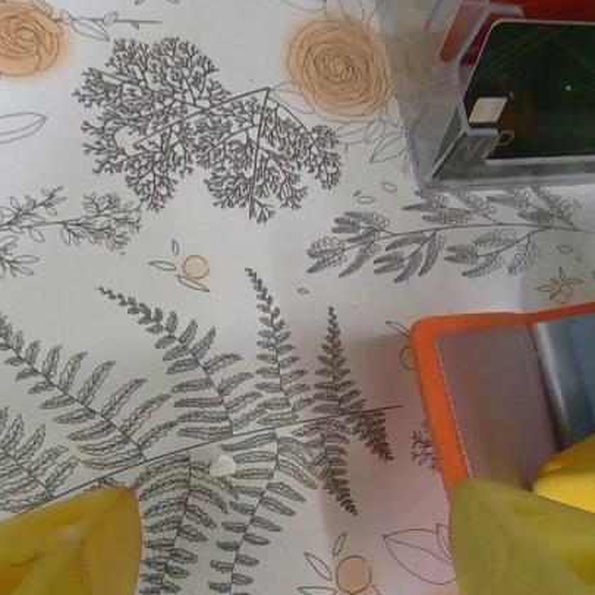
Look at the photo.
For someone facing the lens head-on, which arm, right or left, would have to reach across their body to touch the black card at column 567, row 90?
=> Right
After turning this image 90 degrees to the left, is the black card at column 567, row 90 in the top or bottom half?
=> Top
